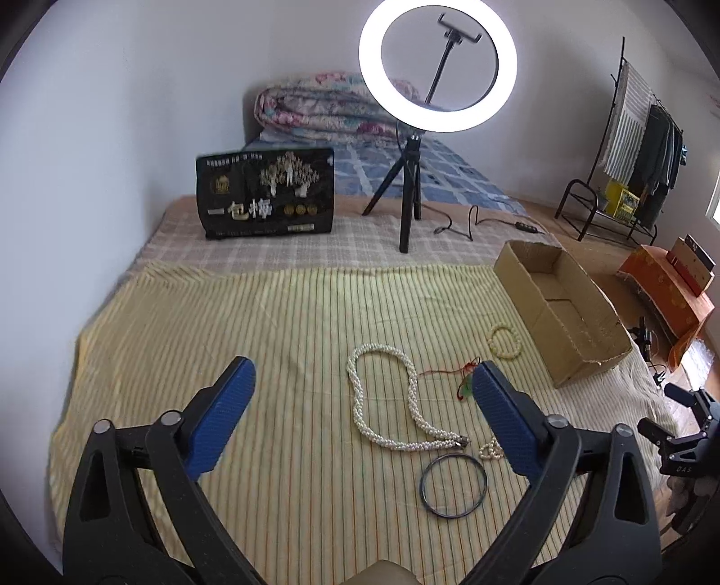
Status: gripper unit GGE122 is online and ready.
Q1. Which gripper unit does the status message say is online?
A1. GGE122

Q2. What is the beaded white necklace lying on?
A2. A striped yellowish cloth

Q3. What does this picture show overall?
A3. Robot gripper arms reach over a striped cloth with jewellery and an open cardboard box on it, in a room with a lit ring light, a folded quilt and a clothes rack.

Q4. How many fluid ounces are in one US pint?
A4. 16 fluid ounces

Q5. In this picture, how far from the camera is the open cardboard box seen at column 558, row 305 (m)? A rough figure will do. Digits only.
A5. 0.41

Q6. Would you say the folded quilt seen at column 323, row 107 is behind point column 443, row 136, depth-wise, from the camera's view? Yes or no?
A6. No

Q7. Compare the depth of the black printed bag seen at column 266, row 198 and the yellow striped cloth seen at column 181, row 325; which is closer to the camera?
A7. yellow striped cloth

Q8. If I'm looking through this camera, how far away is the tripod seen at column 412, row 181 (m)? A rough figure will do. Digits only.
A8. 0.44

